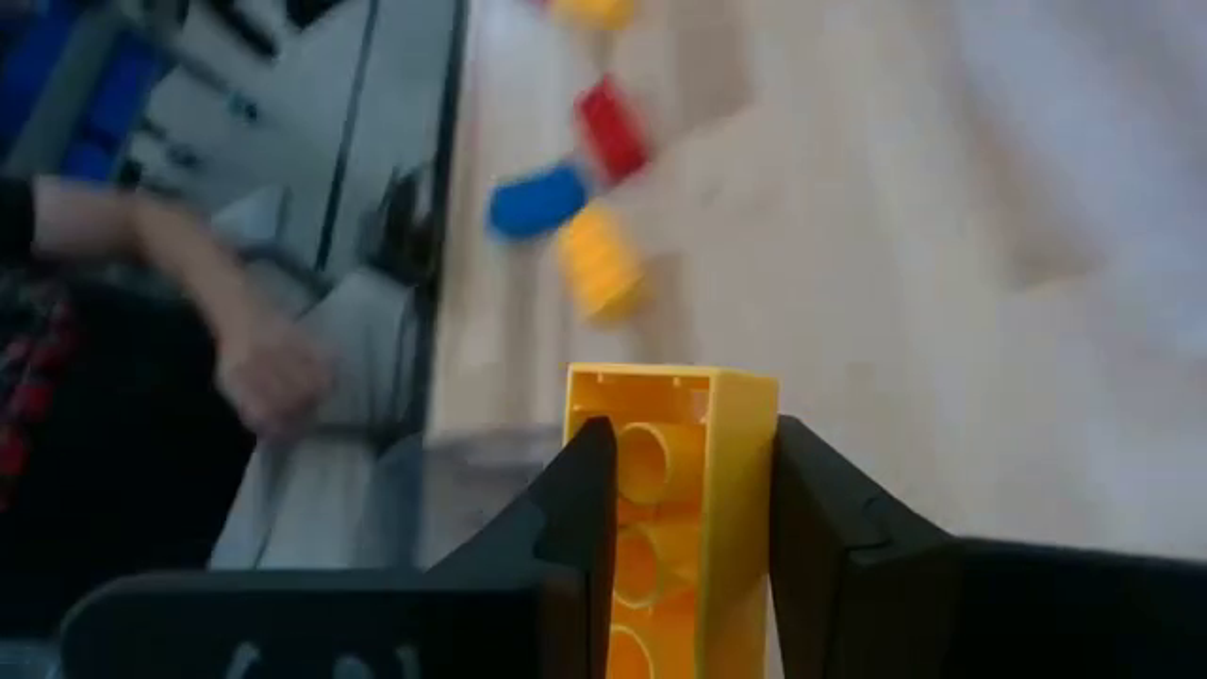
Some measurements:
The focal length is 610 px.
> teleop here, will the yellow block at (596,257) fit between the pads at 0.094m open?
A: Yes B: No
A
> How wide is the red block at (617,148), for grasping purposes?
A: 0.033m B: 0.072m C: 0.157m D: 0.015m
A
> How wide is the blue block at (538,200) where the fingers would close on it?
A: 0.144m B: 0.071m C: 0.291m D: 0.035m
D
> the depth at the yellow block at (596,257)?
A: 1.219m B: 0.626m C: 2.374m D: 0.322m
D
